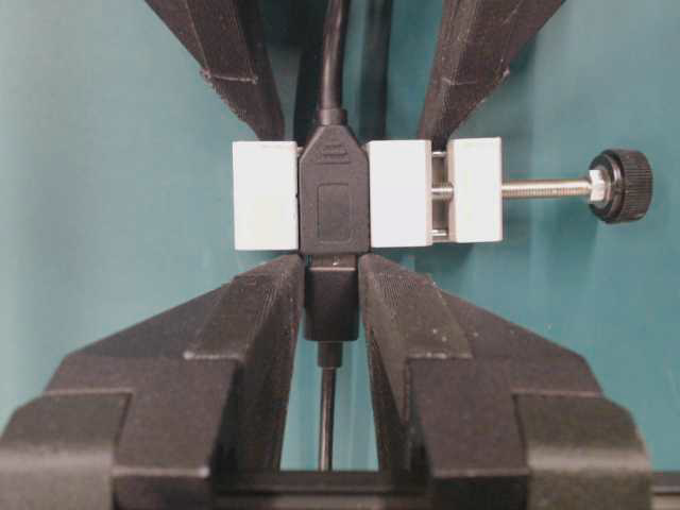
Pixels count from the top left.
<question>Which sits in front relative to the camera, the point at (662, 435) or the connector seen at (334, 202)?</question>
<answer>the connector seen at (334, 202)</answer>
